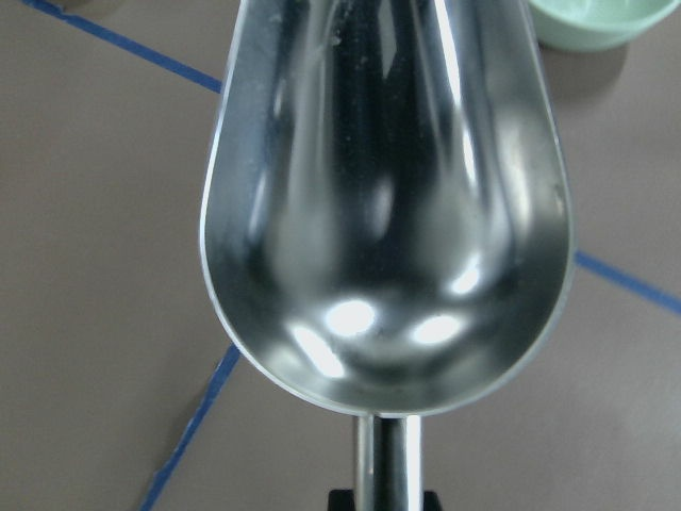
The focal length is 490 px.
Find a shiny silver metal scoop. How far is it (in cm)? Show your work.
Pixel: (386, 226)
Edge pixels: (202, 255), (570, 255)
Size in the image = 570 - 202 = 368 px
Real size: about 10.4 cm
Depth = focal length * real size / size in the image = 490 * 10.4 / 368 = 13.8 cm
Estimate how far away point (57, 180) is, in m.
0.36
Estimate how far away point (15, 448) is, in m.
0.32
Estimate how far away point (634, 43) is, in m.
0.38
